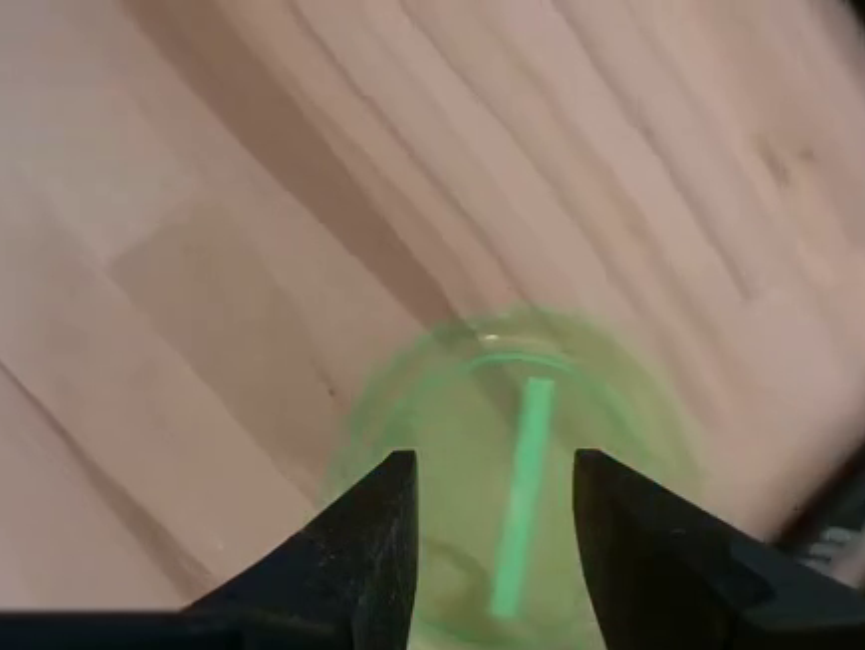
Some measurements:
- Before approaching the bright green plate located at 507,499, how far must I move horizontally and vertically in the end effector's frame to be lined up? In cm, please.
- 1.6 cm right, then 8.9 cm down
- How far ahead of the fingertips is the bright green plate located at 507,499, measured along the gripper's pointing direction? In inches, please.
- about 5.2 in
